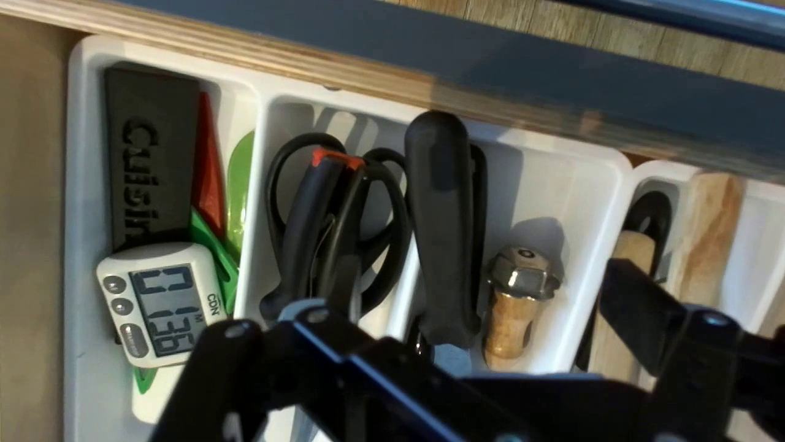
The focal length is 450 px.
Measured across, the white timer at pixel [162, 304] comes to 0.06 m.
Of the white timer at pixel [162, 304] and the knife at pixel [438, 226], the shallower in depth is the knife.
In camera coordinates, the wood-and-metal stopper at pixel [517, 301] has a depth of 0.25 m.
